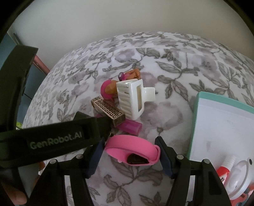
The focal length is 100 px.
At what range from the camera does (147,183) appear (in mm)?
105

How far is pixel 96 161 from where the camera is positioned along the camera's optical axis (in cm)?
8.0

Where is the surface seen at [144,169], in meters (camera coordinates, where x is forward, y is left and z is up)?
(0.115, -0.021, -0.079)

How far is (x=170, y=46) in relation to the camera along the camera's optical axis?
0.206m

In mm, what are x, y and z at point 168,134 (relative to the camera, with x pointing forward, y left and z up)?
(126, -56, -32)

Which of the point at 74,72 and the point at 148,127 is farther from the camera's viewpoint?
the point at 74,72

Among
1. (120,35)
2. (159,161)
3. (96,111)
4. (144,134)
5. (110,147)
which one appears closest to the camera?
(110,147)

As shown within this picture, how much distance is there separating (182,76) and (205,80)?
0.048 meters

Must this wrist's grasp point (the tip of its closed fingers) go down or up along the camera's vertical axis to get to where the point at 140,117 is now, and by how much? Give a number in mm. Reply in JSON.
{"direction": "up", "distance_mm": 27}

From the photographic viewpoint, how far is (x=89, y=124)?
64mm

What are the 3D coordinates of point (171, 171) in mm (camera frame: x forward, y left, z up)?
(60, -33, -46)

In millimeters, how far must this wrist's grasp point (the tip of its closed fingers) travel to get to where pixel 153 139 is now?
33

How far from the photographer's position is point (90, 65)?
28.4 cm

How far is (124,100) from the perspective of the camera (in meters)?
0.129

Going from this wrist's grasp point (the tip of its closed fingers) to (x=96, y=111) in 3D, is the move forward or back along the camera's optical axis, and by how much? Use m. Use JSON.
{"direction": "forward", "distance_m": 0.055}

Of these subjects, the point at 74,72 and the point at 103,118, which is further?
the point at 74,72

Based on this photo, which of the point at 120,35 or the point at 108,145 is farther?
the point at 120,35

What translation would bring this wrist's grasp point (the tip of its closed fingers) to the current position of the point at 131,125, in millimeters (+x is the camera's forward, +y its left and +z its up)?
(10, -3, 17)

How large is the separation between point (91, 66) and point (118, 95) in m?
0.220

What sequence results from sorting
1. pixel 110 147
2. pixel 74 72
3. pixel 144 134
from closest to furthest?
pixel 110 147
pixel 144 134
pixel 74 72

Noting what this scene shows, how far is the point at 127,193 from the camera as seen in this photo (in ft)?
0.342

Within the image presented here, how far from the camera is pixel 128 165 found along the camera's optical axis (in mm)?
124

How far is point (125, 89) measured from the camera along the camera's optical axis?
119 millimetres

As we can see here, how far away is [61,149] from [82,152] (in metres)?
0.129

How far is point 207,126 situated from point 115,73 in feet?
0.692

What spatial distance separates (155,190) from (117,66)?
26.4cm

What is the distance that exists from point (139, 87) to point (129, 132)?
0.213 ft
